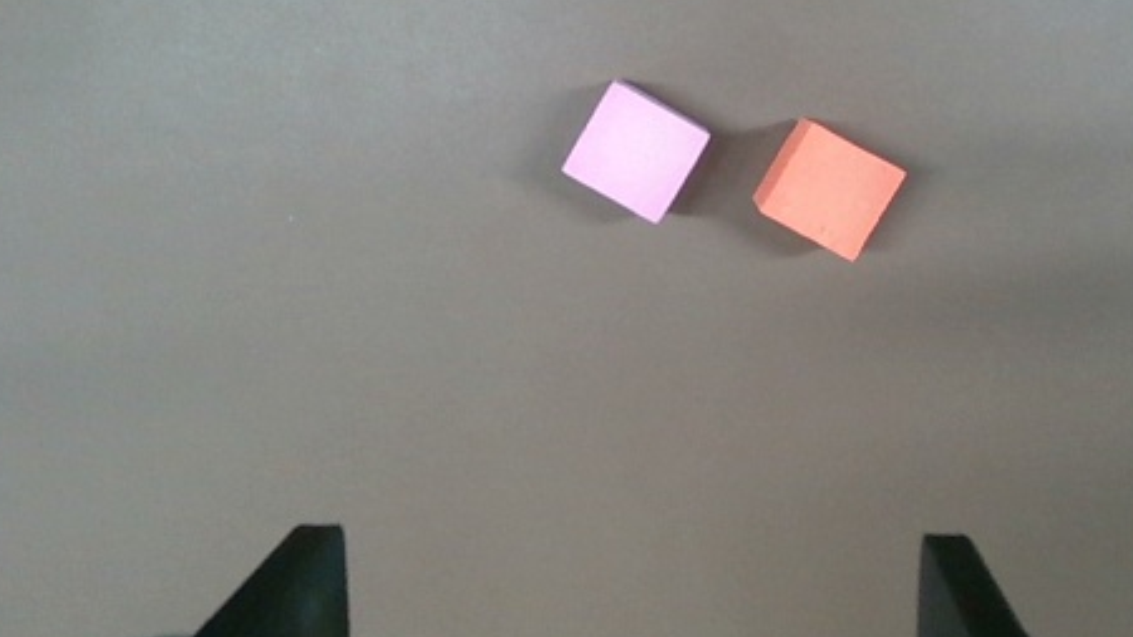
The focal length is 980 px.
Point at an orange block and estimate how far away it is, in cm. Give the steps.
Position in the image: (824, 187)
Edges: (775, 160), (879, 217)
Size in pixels = √((879 - 775)² + (217 - 160)²) = 119 px
Physical size ≈ 6.8 cm
Depth = focal length · physical size / size in pixels = 980 · 6.8 / 119 = 56.0 cm
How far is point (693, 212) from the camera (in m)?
0.62
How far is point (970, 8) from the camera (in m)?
0.60
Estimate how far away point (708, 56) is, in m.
0.61
